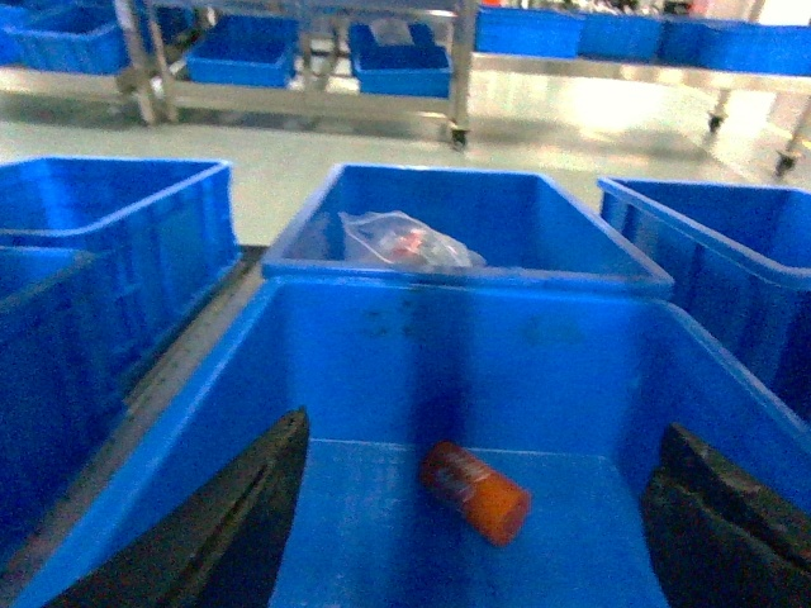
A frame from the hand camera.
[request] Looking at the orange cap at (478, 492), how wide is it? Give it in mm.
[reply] 40 millimetres
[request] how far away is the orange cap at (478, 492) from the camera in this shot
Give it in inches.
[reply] 15 inches
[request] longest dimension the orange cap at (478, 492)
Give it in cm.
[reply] 9 centimetres
